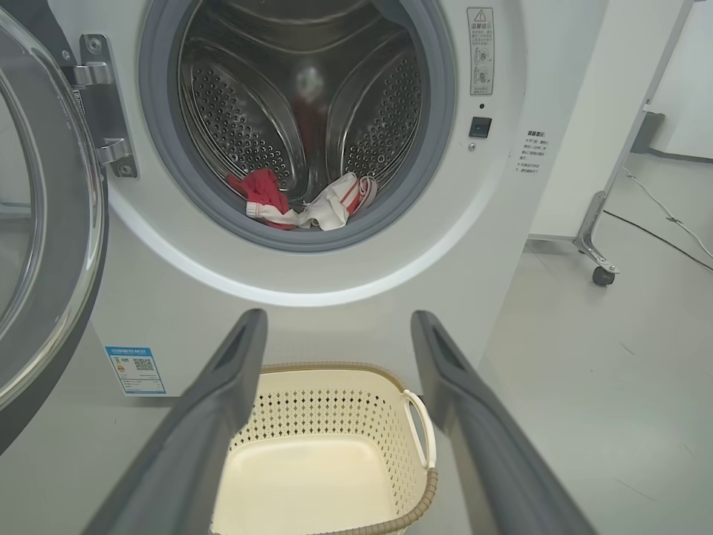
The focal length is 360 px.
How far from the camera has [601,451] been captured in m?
0.586

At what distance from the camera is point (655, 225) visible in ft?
4.828

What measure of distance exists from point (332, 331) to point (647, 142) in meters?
2.973

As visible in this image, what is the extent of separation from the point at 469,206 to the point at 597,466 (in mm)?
480

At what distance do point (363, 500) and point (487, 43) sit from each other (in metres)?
0.523

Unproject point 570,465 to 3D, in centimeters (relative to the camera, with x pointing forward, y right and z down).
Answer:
(55.9, 33.7, 31.2)

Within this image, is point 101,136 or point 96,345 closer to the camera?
point 101,136

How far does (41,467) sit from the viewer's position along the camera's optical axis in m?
0.422

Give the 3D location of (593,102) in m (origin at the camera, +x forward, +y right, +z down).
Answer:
(0.950, 0.610, -0.426)

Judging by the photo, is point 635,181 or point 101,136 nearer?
point 101,136

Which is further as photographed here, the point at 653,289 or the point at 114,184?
the point at 653,289

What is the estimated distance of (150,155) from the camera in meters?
0.394

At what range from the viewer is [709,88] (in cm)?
226.6

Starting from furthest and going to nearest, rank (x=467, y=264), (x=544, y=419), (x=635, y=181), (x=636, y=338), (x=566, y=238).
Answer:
(x=635, y=181), (x=566, y=238), (x=636, y=338), (x=544, y=419), (x=467, y=264)

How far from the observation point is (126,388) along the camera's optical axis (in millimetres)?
548

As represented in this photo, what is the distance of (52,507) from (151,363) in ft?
0.672

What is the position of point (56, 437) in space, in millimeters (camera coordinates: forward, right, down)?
(455, -405, 229)

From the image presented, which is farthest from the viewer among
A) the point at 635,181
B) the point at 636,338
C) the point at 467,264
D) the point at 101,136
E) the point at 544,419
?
the point at 635,181

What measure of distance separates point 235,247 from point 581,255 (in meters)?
1.119

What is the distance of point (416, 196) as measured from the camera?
0.431 meters

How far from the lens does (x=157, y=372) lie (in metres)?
0.541

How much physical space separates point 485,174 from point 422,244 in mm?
107

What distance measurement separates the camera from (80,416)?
48.8cm
